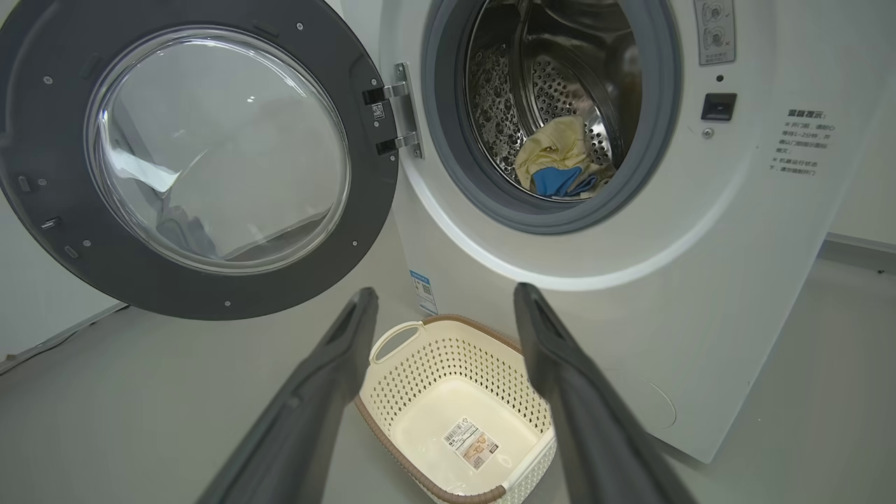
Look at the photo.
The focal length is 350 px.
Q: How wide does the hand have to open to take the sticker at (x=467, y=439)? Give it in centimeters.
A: around 5.0 centimeters
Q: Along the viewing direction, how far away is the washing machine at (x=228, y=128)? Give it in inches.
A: around 15.0 inches
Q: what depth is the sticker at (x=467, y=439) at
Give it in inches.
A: around 21.1 inches
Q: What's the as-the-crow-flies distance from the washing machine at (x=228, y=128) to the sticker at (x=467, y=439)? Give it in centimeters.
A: around 53.3 centimeters
